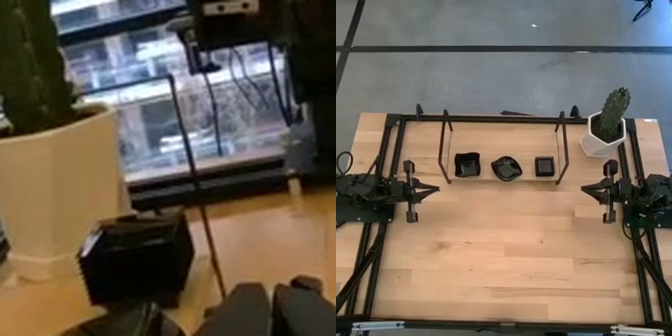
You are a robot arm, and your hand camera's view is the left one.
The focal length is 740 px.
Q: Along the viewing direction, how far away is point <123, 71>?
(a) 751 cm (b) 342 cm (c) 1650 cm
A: (b)
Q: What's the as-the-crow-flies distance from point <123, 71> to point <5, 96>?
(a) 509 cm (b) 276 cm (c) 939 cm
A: (b)
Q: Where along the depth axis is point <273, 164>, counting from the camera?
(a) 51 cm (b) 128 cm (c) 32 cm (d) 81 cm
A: (d)
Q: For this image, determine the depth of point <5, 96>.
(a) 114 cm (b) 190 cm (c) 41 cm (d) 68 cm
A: (d)
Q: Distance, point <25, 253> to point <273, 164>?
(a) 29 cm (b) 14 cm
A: (a)
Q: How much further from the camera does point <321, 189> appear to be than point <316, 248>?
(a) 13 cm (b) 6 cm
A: (a)
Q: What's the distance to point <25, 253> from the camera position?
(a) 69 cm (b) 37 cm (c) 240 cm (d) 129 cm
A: (a)
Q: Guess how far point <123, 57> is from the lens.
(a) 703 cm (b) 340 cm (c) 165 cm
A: (b)
